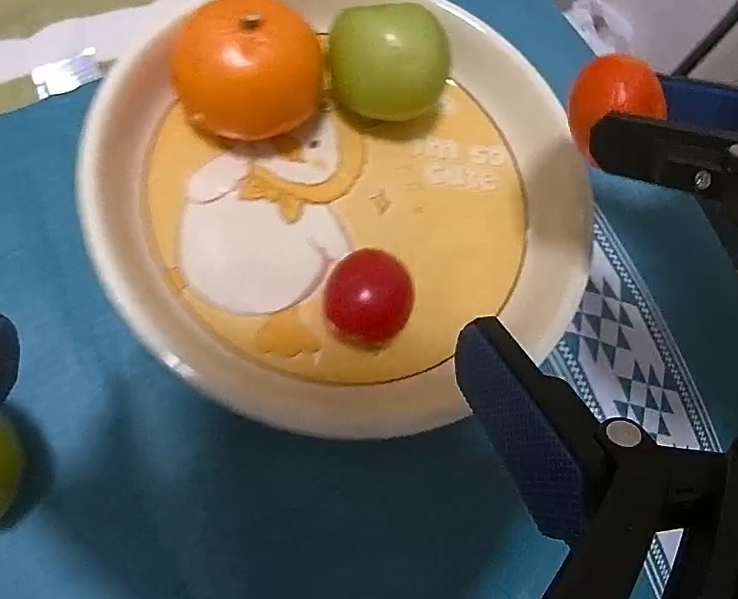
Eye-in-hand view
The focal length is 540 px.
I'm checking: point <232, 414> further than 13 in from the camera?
No
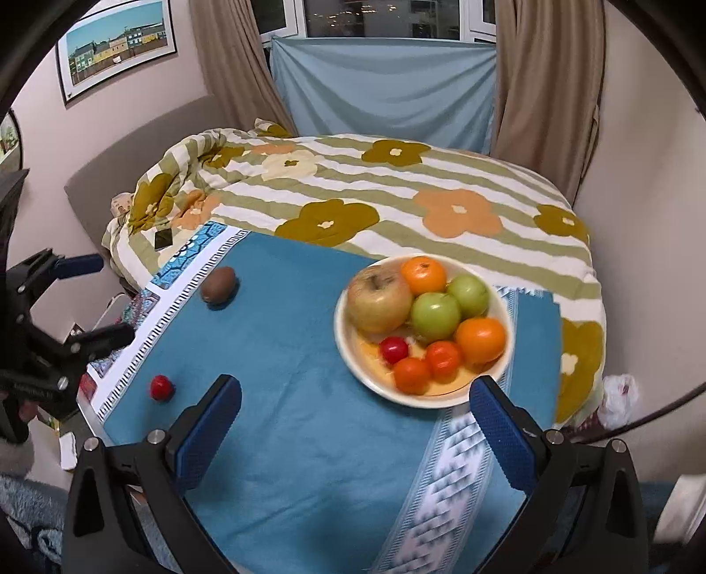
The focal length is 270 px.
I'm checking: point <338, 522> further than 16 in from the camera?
No
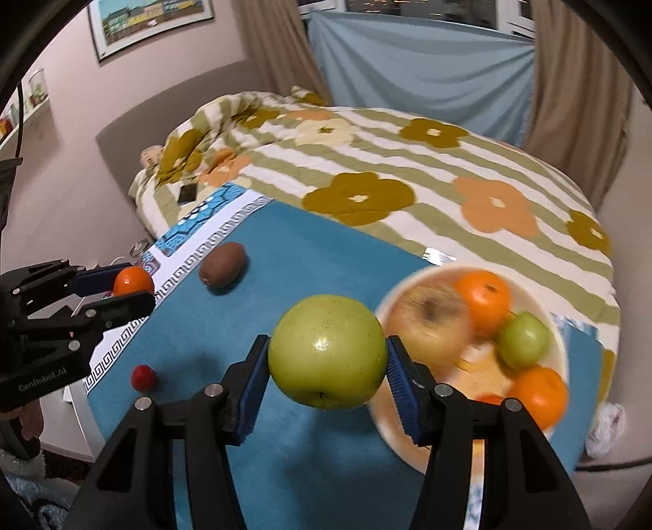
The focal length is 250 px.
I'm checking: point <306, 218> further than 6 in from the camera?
Yes
